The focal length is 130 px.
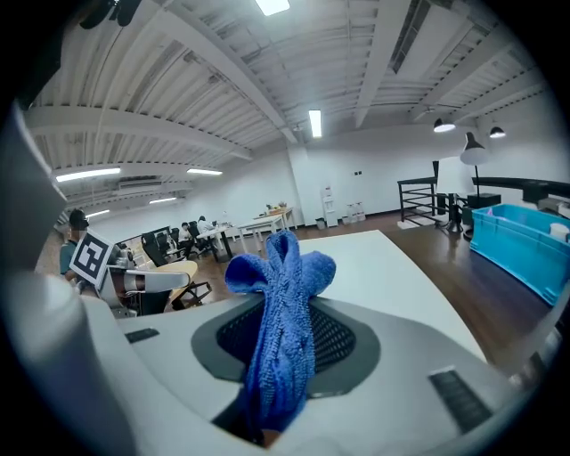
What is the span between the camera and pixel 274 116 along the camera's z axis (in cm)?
214.2

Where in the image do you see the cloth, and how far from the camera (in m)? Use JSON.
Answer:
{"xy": [280, 294], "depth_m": 0.087}

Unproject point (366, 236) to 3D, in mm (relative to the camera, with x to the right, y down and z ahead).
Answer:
(455, 62, 694)

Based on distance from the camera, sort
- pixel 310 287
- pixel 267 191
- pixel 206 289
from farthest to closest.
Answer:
pixel 267 191 > pixel 206 289 > pixel 310 287

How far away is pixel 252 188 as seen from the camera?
4.437 m

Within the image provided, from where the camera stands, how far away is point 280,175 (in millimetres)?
4168

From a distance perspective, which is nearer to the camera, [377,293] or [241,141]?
[377,293]

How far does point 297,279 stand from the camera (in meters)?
0.092

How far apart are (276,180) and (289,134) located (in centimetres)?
152.5

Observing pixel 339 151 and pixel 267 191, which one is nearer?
pixel 339 151

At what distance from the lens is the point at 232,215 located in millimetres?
4849

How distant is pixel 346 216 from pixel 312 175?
1.601 m

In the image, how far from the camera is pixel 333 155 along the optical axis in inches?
141.14

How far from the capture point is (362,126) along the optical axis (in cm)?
307.6

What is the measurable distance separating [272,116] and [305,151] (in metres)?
1.786

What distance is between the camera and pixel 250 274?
102 millimetres

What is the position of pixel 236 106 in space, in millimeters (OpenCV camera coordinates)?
(-921, -2197, 1890)

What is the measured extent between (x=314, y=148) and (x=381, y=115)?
228.7cm
